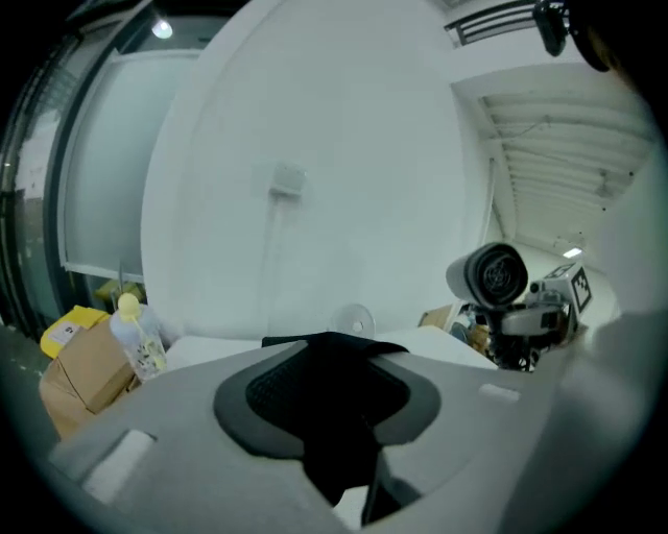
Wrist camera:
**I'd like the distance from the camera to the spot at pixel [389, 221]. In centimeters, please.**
I'd say 63.3 centimeters.

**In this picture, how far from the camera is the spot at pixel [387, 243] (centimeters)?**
The camera is 66.2 centimeters from the spot at pixel [387, 243].

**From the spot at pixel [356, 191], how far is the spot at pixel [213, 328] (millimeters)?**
Somewhere around 665 millimeters.

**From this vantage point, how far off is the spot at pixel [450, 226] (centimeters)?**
About 92.3 centimeters.

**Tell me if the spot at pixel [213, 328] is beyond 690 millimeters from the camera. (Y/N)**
N

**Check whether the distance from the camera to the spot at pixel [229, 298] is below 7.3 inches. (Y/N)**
N

